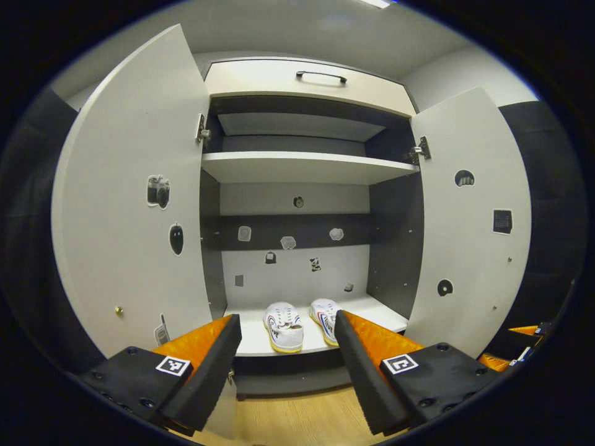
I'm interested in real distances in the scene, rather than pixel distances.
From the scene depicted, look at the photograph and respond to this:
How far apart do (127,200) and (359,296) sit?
0.72 m

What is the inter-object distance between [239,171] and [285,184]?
0.20 metres

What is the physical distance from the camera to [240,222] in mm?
596

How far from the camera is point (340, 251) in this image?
2.162 ft

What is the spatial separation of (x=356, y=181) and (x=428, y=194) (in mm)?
253

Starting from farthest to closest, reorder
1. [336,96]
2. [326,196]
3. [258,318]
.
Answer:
[326,196] > [258,318] > [336,96]

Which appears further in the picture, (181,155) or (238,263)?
(238,263)

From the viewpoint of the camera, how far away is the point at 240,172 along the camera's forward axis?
0.46 m

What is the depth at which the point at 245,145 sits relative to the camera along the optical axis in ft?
1.88

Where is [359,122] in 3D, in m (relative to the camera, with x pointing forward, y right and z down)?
(0.481, 0.180, -0.324)

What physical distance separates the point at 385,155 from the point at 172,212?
58.4 centimetres

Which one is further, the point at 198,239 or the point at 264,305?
the point at 264,305

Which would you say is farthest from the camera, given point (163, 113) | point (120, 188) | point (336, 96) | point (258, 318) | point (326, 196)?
point (326, 196)

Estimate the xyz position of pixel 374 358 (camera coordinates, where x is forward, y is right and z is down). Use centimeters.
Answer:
(7.4, 4.1, 7.9)

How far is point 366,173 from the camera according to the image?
1.619 ft

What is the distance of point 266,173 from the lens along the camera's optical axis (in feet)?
1.62

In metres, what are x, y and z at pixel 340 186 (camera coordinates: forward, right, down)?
(0.659, 0.149, -0.141)

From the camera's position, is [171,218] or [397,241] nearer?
[171,218]

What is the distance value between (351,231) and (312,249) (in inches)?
6.08

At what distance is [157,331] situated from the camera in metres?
0.13

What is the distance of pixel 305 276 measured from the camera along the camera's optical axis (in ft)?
2.09

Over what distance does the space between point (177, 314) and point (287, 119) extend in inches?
21.77

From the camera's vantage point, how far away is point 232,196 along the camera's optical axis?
0.59 m
